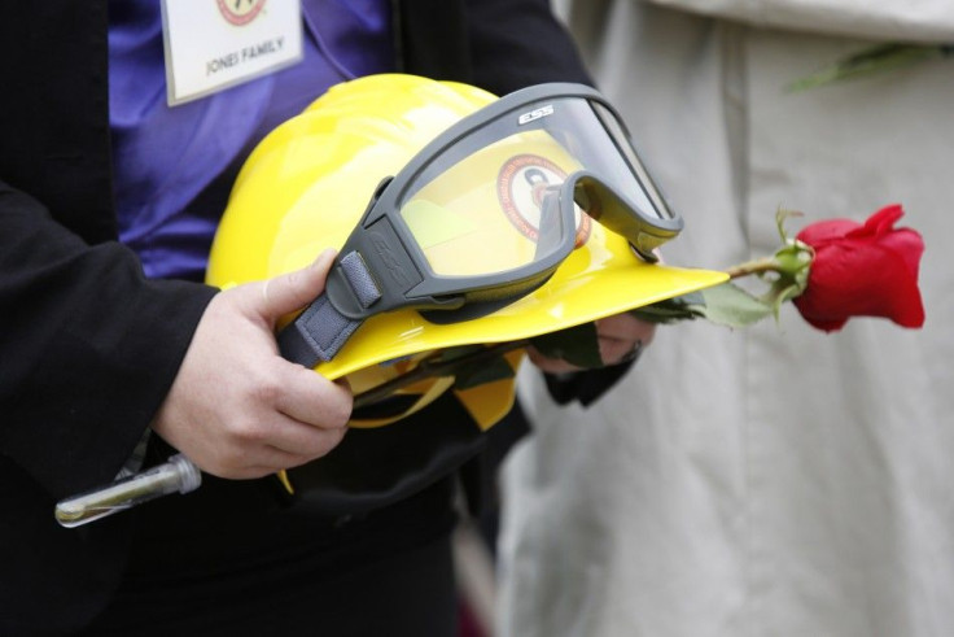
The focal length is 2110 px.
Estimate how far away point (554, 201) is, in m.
1.094
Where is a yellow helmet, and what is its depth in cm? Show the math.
Location: (503, 214)
Edge pixels: (243, 168), (713, 284)
Size in pixels = √((713 − 243)² + (284 − 168)²) = 484 px
Actual size ≈ 26.0 cm
Distance from the camera = focal length × actual size ÷ size in pixels = 2110 × 26.0 ÷ 484 = 113.3 cm
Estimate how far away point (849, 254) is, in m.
1.199
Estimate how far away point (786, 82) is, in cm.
151.9
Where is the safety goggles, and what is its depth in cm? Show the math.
Location: (489, 217)
Edge pixels: (279, 337), (625, 139)
Size in pixels = √((625 − 279)² + (337 − 139)²) = 399 px
Actual size ≈ 20.5 cm
Distance from the camera = focal length × actual size ÷ size in pixels = 2110 × 20.5 ÷ 399 = 108.4 cm
